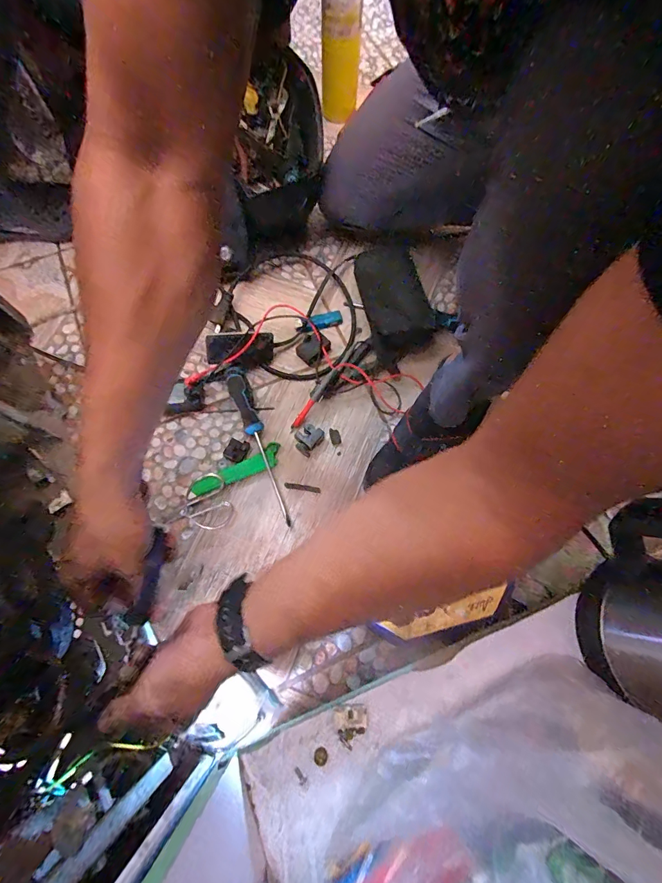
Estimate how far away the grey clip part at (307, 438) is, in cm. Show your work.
Edges: (320, 428), (299, 451)
Actual size across the view ≈ 4.8 cm
Apparent size = sqrt((320 - 299)^2 + (451 - 428)^2) = 31 px
Focal length ≈ 390 px
Depth = focal length * actual size / apparent size = 390 * 4.8 / 31 = 60.4 cm
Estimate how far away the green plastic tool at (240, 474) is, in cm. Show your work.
Edges: (190, 496), (278, 451)
Actual size across the view ≈ 14.5 cm
Apparent size = sqrt((278 - 190)^2 + (496 - 451)^2) = 99 px
Depth = focal length * actual size / apparent size = 390 * 14.5 / 99 = 57.1 cm
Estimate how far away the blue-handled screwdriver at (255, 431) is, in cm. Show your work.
Edges: (235, 368), (288, 527)
Actual size across the view ≈ 24.8 cm
Apparent size = sqrt((288 - 235)^2 + (527 - 368)^2) = 168 px
Depth = focal length * actual size / apparent size = 390 * 24.8 / 168 = 57.6 cm
